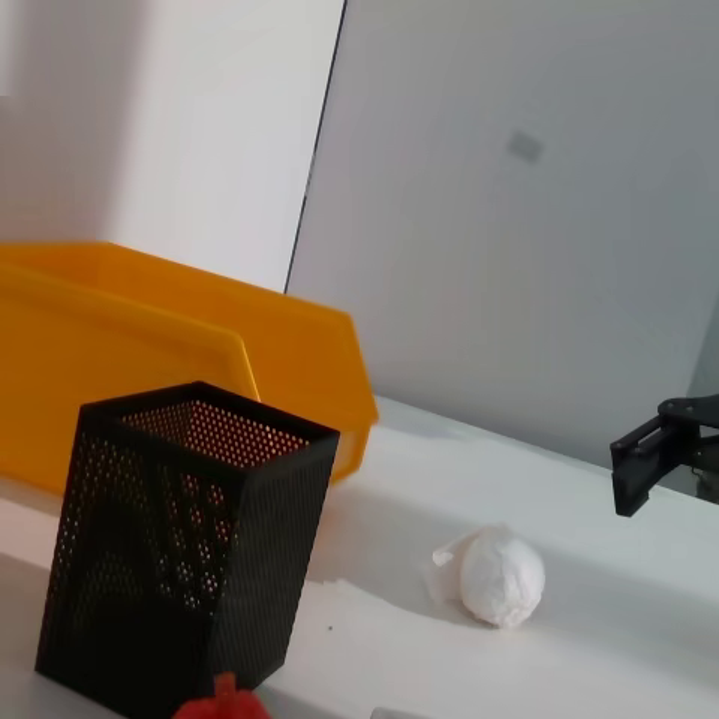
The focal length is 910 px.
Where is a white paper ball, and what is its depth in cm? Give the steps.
Pixel: (501, 572)
Edges: (464, 551), (535, 606)
Span in pixels = √((535 - 464)² + (606 - 551)²) = 90 px
Actual span ≈ 4.6 cm
Depth = focal length × actual span / span in pixels = 910 × 4.6 / 90 = 46.5 cm
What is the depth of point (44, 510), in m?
0.487
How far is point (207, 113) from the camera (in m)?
0.700
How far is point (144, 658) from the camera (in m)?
0.335
